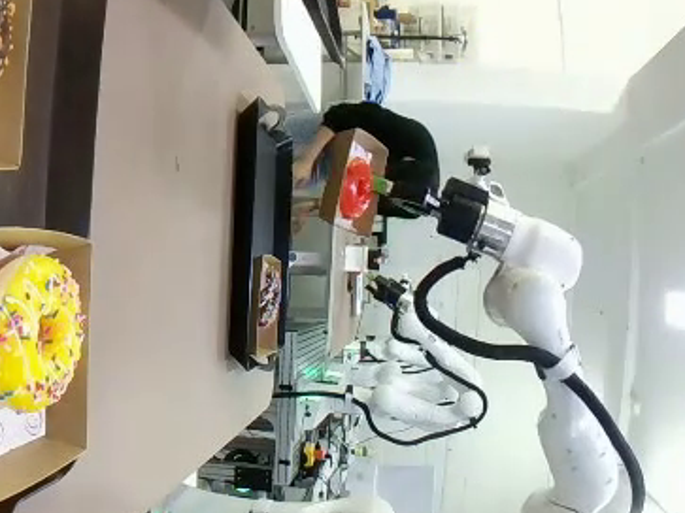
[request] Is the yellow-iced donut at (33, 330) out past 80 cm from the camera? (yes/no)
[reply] no
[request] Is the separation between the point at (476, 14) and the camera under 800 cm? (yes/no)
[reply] yes
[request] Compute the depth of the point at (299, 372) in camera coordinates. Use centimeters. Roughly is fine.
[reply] 280 cm
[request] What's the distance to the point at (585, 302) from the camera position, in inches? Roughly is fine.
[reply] 189 in
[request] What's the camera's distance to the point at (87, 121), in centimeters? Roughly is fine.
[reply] 43 cm
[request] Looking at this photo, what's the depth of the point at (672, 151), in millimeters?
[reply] 3669 mm
